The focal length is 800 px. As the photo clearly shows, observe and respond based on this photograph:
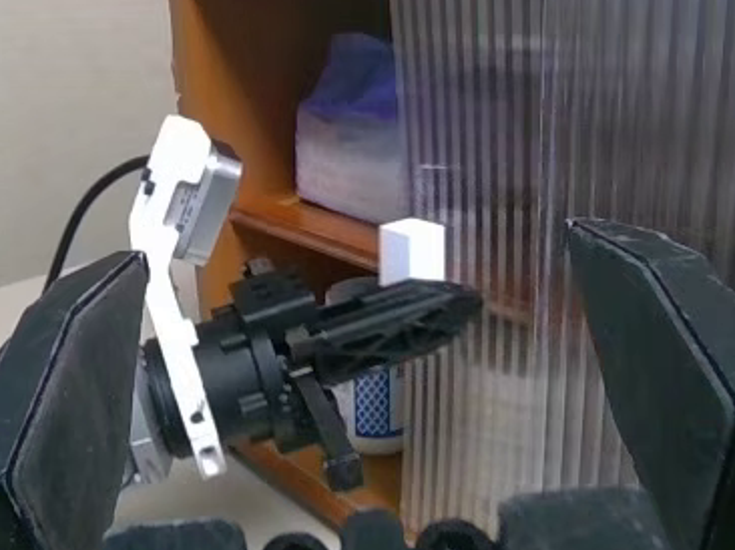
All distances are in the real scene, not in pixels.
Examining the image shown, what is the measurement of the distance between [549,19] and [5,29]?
0.61 m

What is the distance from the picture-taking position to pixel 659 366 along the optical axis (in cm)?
8.7

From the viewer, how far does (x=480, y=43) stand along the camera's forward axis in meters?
0.32

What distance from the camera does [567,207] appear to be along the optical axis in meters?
0.30

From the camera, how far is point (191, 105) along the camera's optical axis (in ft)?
1.41

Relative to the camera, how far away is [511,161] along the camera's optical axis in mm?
318

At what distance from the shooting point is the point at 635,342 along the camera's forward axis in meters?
0.09

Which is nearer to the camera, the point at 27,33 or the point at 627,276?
the point at 627,276

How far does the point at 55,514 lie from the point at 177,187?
0.726ft

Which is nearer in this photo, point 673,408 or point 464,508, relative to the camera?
point 673,408

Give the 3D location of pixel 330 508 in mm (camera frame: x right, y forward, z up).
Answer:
(-20, 420, -118)

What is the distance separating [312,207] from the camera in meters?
0.45

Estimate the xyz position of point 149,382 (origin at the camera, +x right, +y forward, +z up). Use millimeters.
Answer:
(-78, 285, -39)

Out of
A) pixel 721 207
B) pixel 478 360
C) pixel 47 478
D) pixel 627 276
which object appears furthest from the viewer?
pixel 478 360

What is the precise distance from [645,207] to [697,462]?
0.22 metres

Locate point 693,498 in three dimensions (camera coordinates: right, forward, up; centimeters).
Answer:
(3.0, 8.1, -2.0)

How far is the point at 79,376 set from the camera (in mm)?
82

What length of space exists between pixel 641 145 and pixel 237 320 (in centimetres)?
15.5

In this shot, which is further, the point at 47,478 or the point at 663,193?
the point at 663,193

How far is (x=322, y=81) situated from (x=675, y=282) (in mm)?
375

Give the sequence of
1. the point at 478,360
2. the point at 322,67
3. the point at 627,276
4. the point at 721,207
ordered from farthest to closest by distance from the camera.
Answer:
the point at 322,67
the point at 478,360
the point at 721,207
the point at 627,276

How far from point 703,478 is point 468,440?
290mm

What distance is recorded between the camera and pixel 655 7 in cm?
26.8
